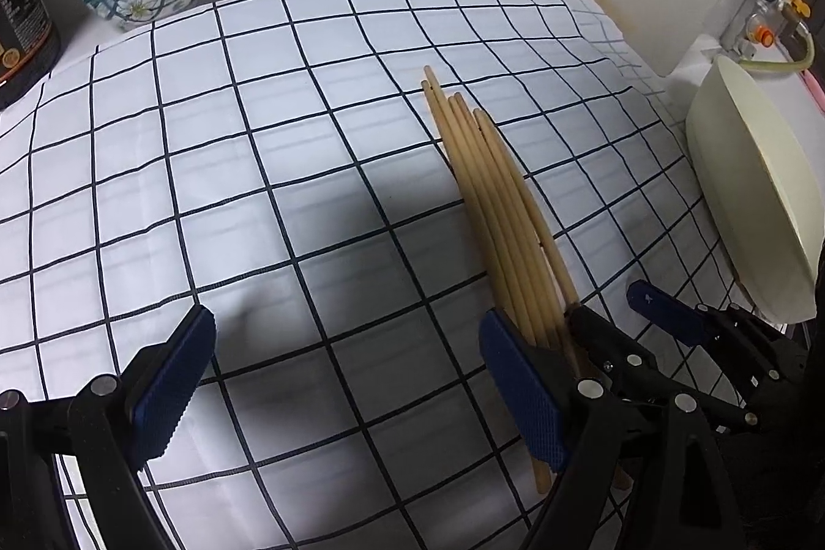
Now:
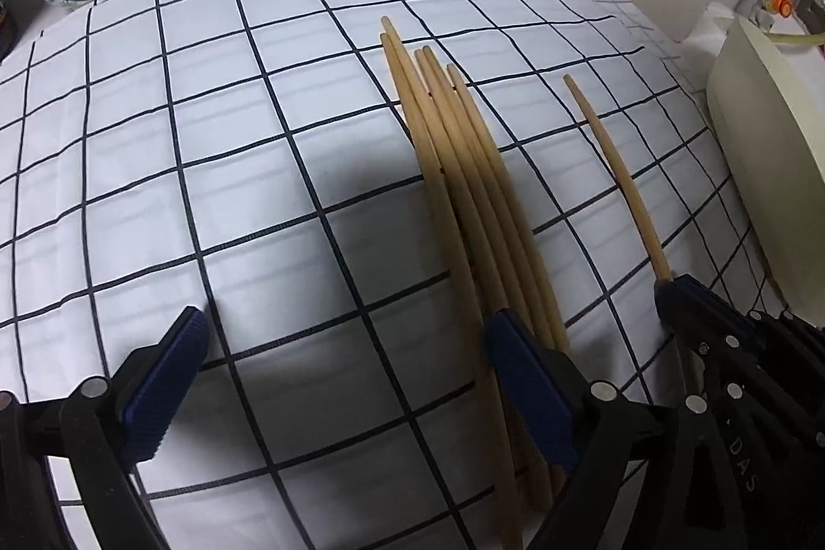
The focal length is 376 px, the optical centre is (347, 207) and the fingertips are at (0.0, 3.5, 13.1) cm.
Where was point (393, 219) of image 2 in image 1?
[443, 234]
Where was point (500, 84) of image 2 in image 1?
[515, 124]
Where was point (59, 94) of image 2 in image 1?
[131, 112]
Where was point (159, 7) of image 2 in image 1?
[224, 38]
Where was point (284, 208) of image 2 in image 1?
[359, 224]
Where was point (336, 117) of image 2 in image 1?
[392, 151]
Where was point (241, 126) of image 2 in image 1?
[315, 155]
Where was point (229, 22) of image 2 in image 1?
[291, 59]
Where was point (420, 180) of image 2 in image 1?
[461, 203]
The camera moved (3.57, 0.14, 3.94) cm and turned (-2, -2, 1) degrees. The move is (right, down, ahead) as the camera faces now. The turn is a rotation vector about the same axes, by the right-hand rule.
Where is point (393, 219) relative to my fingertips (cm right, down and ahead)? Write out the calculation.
Same point in image 1: (443, 234)
Lens distortion: small
With the camera's turn undone = (443, 234) rotated by (2, 2, -1) degrees = (457, 219)
Shift in x = 457 − 393 = 64 px
Pixels from centre = 457 − 347 = 110 px
Depth = (focal length × move right − pixels from centre × move ahead) ÷ shift = (376 × 3.57 − 110 × 3.94) ÷ 64 = (1342.32 − 433.4) ÷ 64 = 908.92 ÷ 64 = 14.2 cm
Right of the camera = (x − centre x) × depth ÷ focal length = (393 − 347) × 14.2 ÷ 376 = 1.7 cm
Down from the camera = (y − centre y) × depth ÷ focal length = (219 − 207) × 14.2 ÷ 376 = 0.5 cm
Offset = (right, down, depth) − fingertips = (1.7, 0.5, 14.2) − (0.0, 3.5, 13.1) = (1.7, -3.0, 1.1) cm
Would closing now pinch that exact spot? no
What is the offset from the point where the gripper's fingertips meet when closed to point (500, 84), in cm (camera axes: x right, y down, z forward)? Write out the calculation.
Same point in image 1: (515, 124)
Lens distortion: too large to triangulate
Estimated depth ≈ 17.5 cm
Right of the camera ≈ 7.9 cm
Down from the camera ≈ -6.4 cm
Offset = (right, down, depth) − fingertips = (7.9, -6.4, 17.5) − (0.0, 3.5, 13.1) = (7.9, -9.9, 4.4) cm
Would closing now pinch that exact spot? no
